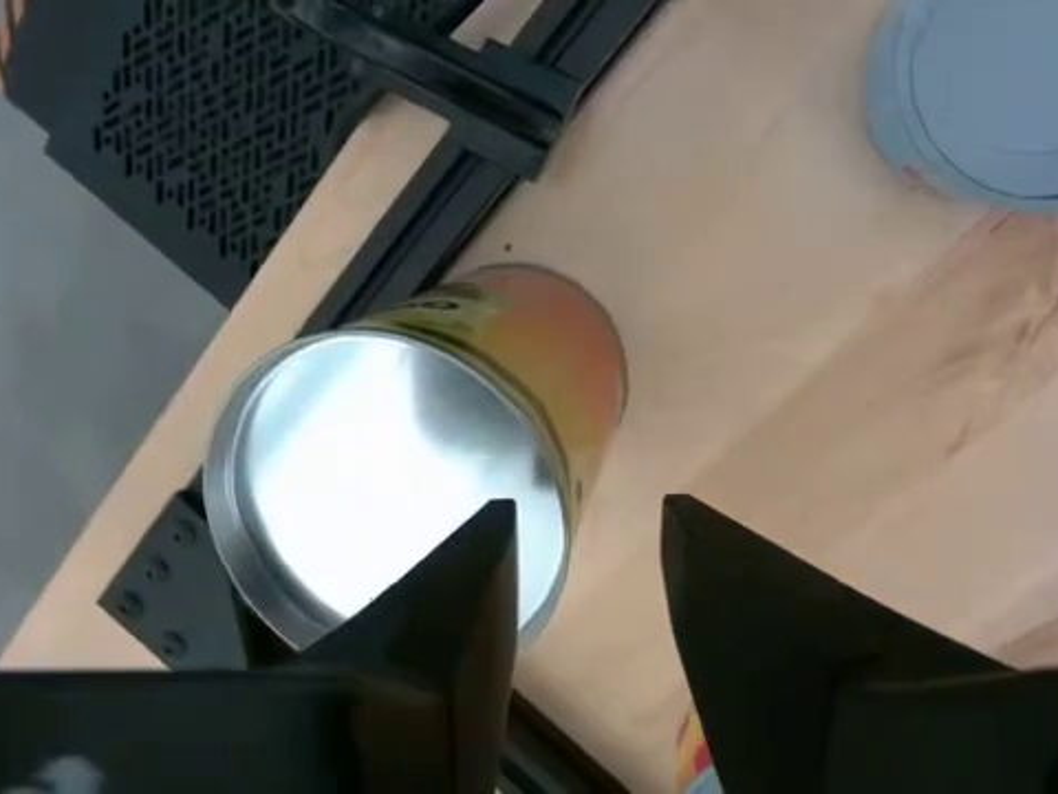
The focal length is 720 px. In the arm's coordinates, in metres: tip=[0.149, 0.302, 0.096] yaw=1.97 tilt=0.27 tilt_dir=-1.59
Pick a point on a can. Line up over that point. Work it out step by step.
Can: at (437, 409)
Where the gripper would land: (645, 386)
Error right in the image ≈ -0.030 m
Error up in the image ≈ 0.014 m (as if seen from straight overhead; perspective puts the point's pixel below the landing spot)
Image right, in the arm's axes = (cos(yaw), sin(yaw)) = (cos(1.97), sin(1.97)) = (-0.389, 0.921)
Image up, in the arm's axes = (-sin(yaw), cos(yaw)) = (-0.921, -0.389)
Move = error right × image right + error up × image up = -0.030 × (-0.389, 0.921) + 0.014 × (-0.921, -0.389) = (-0.001, -0.033) m
Goal = tip + move = (0.149, 0.302) + (-0.001, -0.033) = (0.148, 0.269) m
Distance to move = √((-0.001)² + (-0.033)²) = 0.033 m
Lined up already (within 0.02 m)? 0.033 ≥ 0.02, so no
